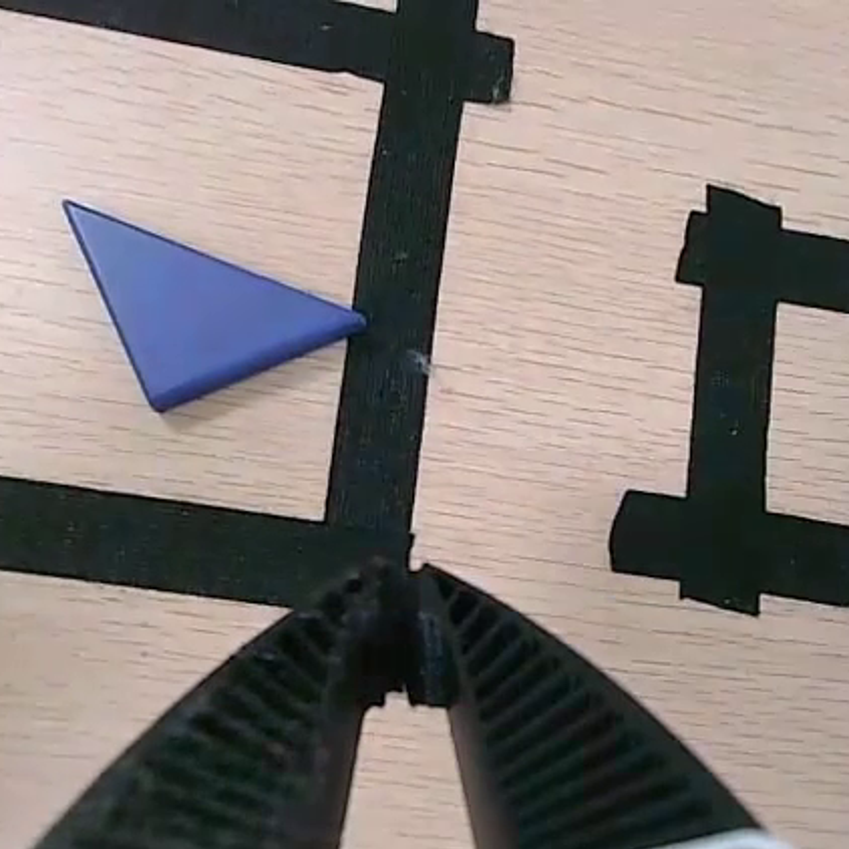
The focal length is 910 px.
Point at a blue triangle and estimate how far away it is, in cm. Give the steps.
Location: (206, 314)
Edges: (156, 411), (216, 258)
Span in pixels = √((216 − 156)² + (411 − 258)²) = 164 px
Real span ≈ 3.4 cm
Distance from the camera = focal length × real span ÷ span in pixels = 910 × 3.4 ÷ 164 = 18.9 cm
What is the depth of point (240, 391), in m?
0.195
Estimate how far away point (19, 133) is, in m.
0.198
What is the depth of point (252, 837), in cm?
8.4
